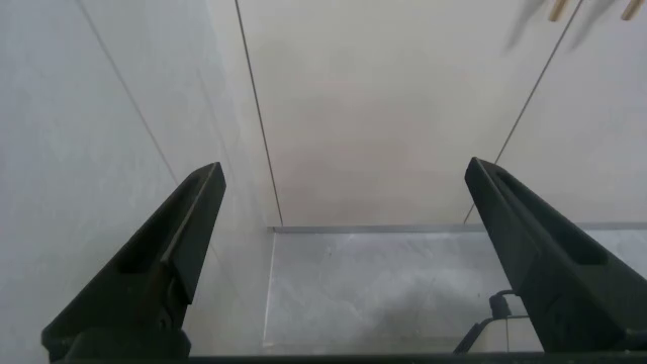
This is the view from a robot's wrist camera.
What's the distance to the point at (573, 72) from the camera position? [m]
0.435 m.
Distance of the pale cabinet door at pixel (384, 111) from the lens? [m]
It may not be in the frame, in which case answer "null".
0.473 m.
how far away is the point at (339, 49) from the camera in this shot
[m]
0.393 m.
